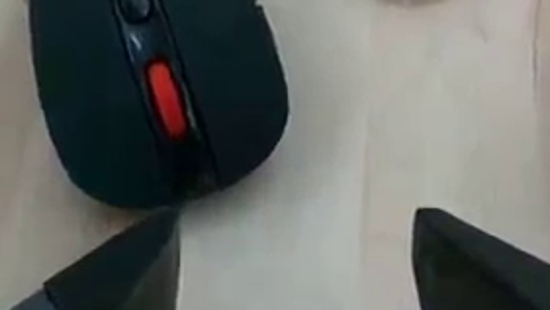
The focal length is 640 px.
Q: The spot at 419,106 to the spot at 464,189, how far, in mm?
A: 27 millimetres
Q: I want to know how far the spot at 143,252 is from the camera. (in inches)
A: 3.4 inches
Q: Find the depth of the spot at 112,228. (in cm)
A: 16.5 centimetres
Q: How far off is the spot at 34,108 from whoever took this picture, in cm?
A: 18.0 centimetres
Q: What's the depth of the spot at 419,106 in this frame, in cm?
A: 18.1 centimetres
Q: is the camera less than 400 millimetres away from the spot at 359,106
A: Yes
